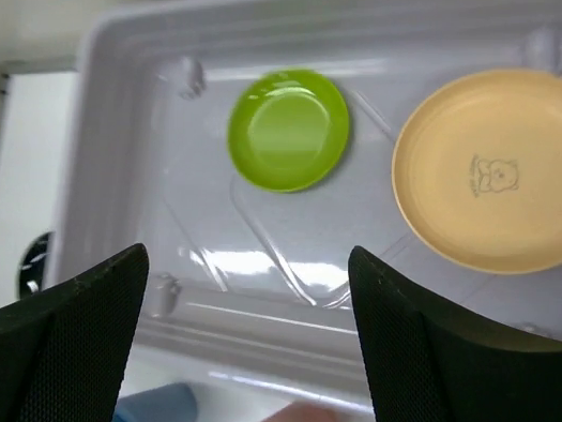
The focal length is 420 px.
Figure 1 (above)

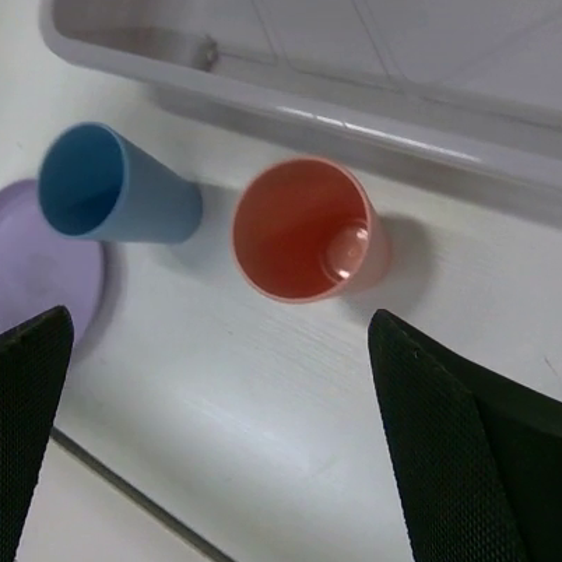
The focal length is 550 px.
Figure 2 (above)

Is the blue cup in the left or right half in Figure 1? left
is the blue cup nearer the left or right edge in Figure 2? left
